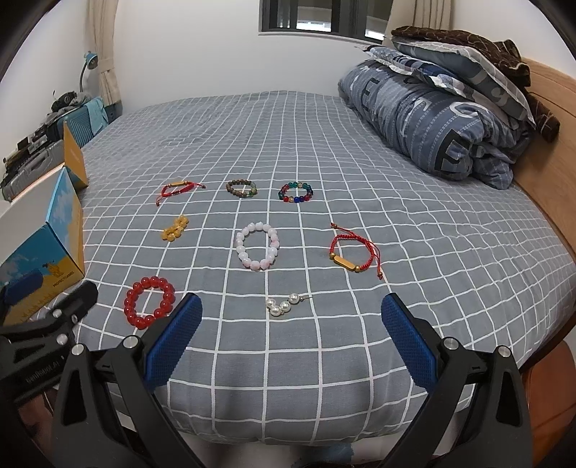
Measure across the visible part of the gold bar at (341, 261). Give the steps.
True size ≈ 3.1 cm
Edges: (333, 257), (354, 268)
Size in the image = sqrt((354 - 333)^2 + (268 - 257)^2) = 24 px
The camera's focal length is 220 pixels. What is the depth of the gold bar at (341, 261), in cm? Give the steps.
Depth = focal length * true size / size in the image = 220 * 3.1 / 24 = 28.4 cm
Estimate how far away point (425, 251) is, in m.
0.290
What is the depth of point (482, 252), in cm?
27.8
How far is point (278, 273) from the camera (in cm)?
26.6
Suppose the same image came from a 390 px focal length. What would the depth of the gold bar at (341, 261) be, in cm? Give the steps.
Depth = focal length * true size / size in the image = 390 * 3.1 / 24 = 50.4 cm
